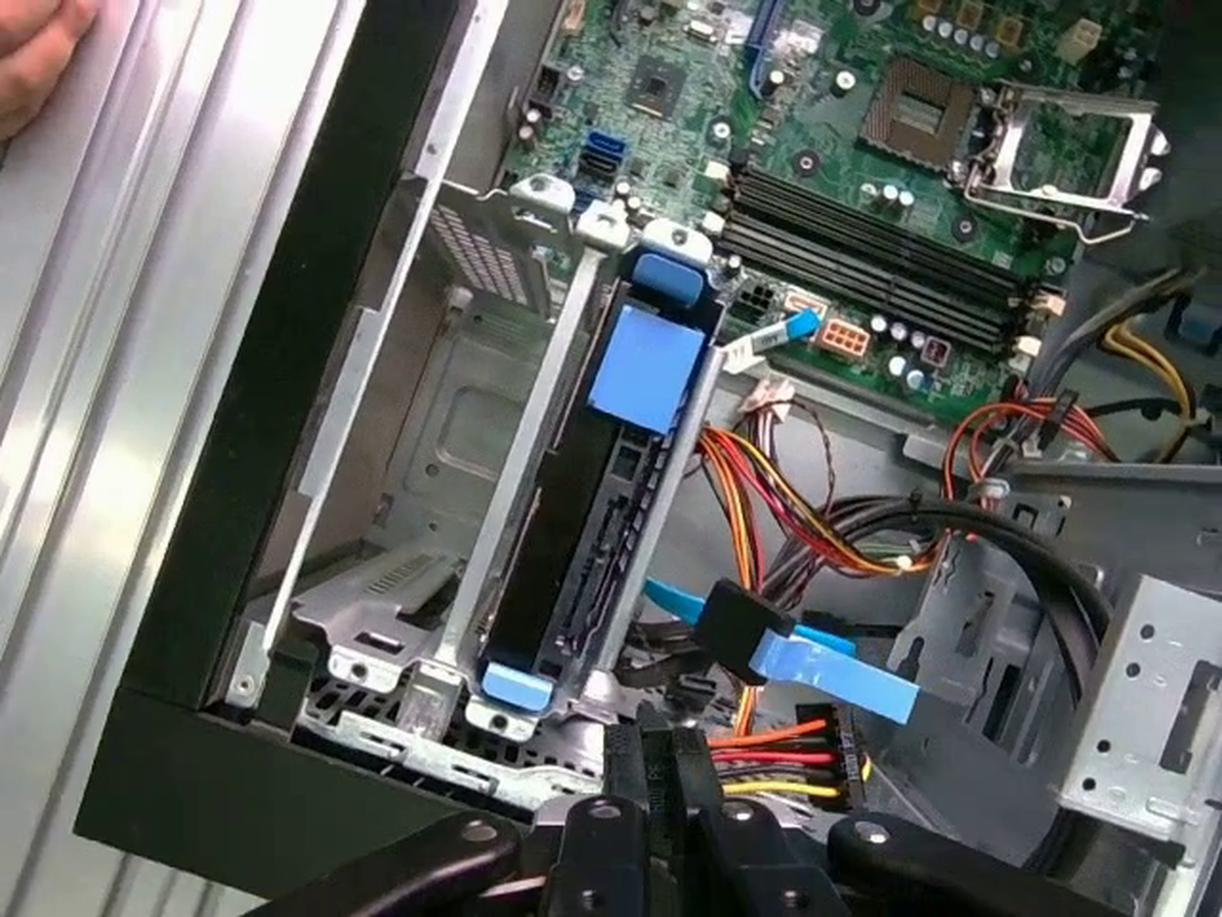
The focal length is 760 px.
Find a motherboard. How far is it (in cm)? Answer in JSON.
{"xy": [812, 132], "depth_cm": 32.5}
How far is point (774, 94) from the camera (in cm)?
32.3
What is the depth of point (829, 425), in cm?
33.9
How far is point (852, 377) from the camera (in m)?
0.328
